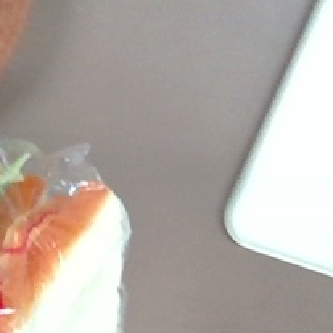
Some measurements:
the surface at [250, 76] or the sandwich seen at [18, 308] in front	the sandwich seen at [18, 308]
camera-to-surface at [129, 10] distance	57.5 centimetres
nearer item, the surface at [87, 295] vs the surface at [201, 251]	the surface at [87, 295]
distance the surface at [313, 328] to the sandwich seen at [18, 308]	57.4 centimetres
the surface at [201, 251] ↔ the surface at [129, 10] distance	24.6 centimetres
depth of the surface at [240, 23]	58.6 centimetres
